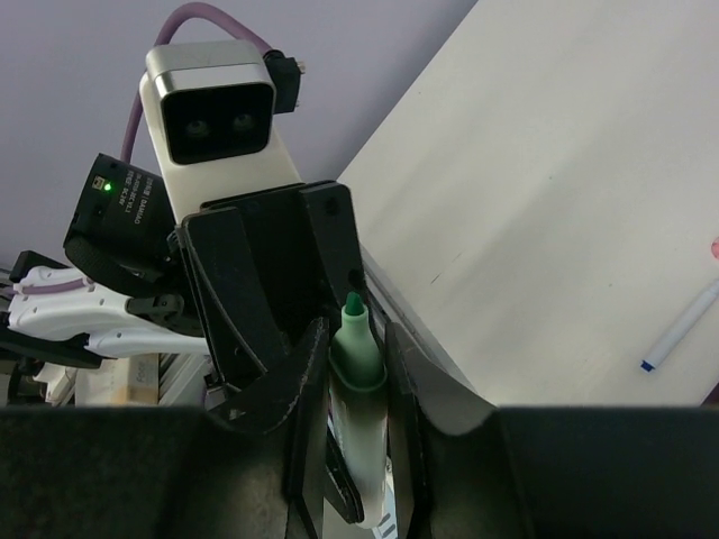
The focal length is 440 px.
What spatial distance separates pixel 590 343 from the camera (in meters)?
0.36

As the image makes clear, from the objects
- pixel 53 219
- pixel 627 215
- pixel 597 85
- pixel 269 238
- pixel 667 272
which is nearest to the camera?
pixel 269 238

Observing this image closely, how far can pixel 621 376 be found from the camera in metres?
0.33

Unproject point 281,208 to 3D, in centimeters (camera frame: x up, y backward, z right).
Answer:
(2.8, -18.6, -3.5)

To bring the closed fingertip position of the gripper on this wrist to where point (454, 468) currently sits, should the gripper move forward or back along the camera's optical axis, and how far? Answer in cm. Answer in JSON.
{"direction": "back", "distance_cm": 11.0}

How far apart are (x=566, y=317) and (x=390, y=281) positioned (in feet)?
0.70

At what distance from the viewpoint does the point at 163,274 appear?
0.861ft

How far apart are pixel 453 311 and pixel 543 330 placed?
0.10 metres

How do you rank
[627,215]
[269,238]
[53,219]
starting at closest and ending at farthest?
[269,238] < [627,215] < [53,219]

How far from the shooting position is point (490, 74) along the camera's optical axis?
1.793 ft

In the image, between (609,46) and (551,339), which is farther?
(609,46)

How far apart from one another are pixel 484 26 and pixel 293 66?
0.52m

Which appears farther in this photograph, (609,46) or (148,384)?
(148,384)

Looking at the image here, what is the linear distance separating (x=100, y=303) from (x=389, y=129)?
1.486 feet

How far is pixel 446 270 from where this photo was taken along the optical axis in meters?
0.48

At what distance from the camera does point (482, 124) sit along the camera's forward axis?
0.53 m

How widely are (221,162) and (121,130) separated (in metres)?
0.46

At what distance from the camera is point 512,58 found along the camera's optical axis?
0.53 m

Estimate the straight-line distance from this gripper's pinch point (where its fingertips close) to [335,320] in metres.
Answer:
0.03

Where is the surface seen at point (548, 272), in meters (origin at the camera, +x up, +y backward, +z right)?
(0.002, -0.403, 0.170)

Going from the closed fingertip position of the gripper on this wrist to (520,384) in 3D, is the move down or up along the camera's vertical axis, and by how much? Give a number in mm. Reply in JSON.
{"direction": "down", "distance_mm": 77}

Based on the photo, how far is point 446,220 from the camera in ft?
1.67

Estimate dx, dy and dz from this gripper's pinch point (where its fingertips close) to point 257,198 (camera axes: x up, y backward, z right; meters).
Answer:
(0.051, -0.032, -0.042)

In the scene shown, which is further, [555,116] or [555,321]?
[555,116]

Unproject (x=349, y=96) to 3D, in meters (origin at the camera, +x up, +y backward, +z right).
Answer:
(0.268, -0.659, -0.021)

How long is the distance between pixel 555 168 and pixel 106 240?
1.301 feet

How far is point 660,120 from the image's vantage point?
1.257ft
